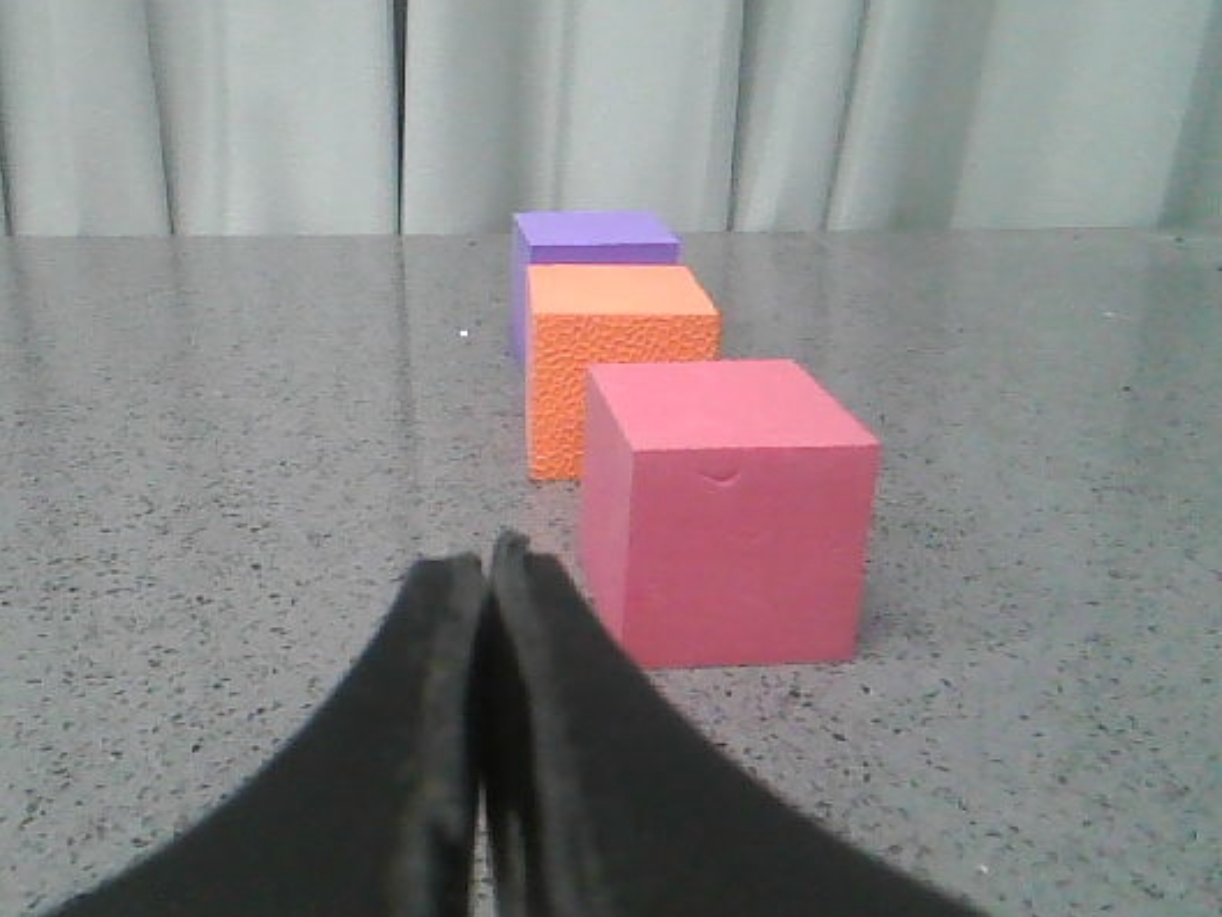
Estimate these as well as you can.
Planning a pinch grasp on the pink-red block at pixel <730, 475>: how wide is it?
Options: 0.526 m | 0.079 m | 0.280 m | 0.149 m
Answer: 0.079 m
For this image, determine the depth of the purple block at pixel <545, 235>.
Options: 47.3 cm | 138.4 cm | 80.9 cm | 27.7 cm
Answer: 47.3 cm
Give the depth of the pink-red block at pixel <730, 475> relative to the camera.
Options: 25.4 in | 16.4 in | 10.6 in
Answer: 10.6 in
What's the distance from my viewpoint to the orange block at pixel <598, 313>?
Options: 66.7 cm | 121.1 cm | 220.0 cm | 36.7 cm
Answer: 36.7 cm
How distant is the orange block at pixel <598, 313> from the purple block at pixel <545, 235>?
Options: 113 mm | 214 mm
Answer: 113 mm
